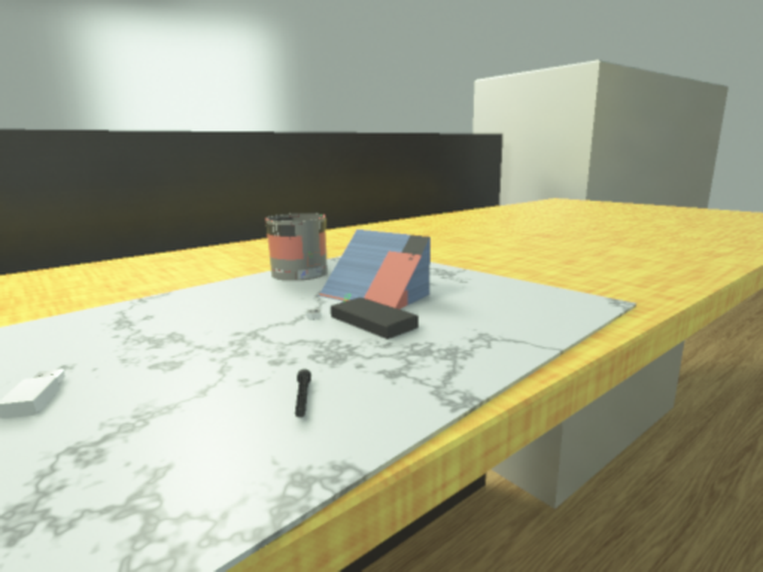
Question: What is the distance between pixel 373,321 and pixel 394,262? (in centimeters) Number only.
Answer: 8

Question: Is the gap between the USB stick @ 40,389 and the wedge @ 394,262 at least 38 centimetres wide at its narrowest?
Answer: No.

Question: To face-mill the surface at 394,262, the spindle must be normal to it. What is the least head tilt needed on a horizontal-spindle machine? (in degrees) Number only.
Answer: 48

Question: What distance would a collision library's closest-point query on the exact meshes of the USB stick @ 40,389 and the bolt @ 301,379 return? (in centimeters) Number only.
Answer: 12

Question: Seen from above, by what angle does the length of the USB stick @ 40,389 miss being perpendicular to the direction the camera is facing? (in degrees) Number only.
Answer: 78

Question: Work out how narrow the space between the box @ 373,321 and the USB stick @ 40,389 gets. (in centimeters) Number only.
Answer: 16

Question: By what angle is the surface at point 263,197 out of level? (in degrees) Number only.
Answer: 90

